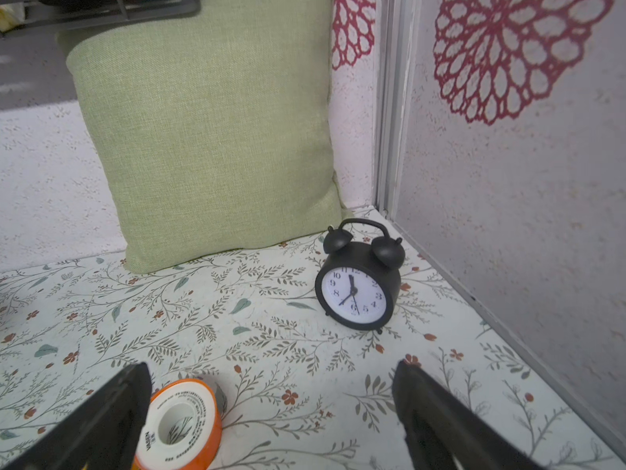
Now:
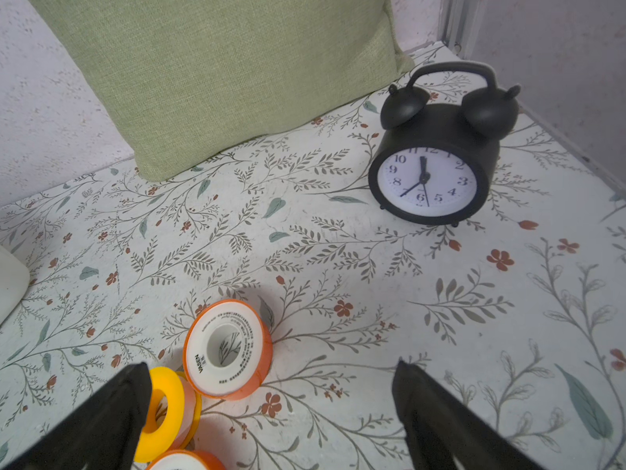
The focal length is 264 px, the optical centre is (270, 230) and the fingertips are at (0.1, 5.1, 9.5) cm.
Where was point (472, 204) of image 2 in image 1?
[385, 314]
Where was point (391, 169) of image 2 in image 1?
[331, 283]
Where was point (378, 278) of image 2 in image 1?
[320, 372]
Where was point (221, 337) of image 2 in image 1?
[173, 420]
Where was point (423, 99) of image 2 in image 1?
[349, 237]
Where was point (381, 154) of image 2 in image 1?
[322, 270]
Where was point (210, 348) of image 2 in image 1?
[161, 428]
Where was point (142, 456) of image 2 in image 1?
out of view
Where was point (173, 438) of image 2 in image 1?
out of view
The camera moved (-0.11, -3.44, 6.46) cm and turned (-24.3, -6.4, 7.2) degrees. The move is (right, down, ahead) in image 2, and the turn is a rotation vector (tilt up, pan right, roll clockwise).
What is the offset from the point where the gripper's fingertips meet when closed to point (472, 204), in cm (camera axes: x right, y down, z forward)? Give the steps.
In image 1: (385, 314)
Lens distortion: small
With the camera's turn undone = (385, 314) rotated by (24.3, 6.4, -7.2) degrees = (421, 184)
Disparity in x = 421 - 472 = -51 px
Pixels from centre = 421 - 270 = 151 px
Depth = (focal length · move right - pixels from centre · move ahead) / disparity = (264 · (-0.11) - 151 · 6.46) / (-51) = (-29.04 - 975.46) / (-51) = -1004.5 / (-51) = 19.7 cm
Right of the camera = (x - centre x) · depth / focal length = (472 - 270) · 19.7 / 264 = 15.1 cm
Down from the camera = (y - centre y) · depth / focal length = (204 - 230) · 19.7 / 264 = -1.9 cm
Offset = (right, down, depth) - fingertips = (15.1, -1.9, 19.7) - (0.1, 5.1, 9.5) = (15.0, -7.0, 10.2) cm
Would closing now pinch that exact spot? no
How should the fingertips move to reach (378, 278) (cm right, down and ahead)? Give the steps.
In image 1: (320, 372)
Lens distortion: small, but non-square pixels can throw off triangulation
Depth by eye ≈ 23.1 cm
Right of the camera ≈ 9.4 cm
Down from the camera ≈ 3.9 cm
Offset = (right, down, depth) - fingertips = (9.4, 3.9, 23.1) - (0.1, 5.1, 9.5) = (9.3, -1.2, 13.6) cm
Would closing now pinch that exact spot? no
